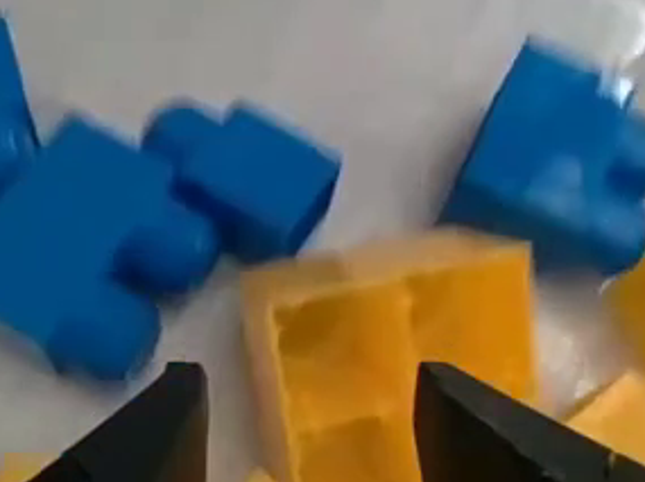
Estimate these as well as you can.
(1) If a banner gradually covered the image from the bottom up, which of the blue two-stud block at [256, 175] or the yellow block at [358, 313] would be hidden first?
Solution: The yellow block.
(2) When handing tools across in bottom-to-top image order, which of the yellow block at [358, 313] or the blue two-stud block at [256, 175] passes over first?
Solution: The yellow block.
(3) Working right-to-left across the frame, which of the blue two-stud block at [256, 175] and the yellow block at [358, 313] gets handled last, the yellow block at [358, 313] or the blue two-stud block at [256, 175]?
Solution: The blue two-stud block.
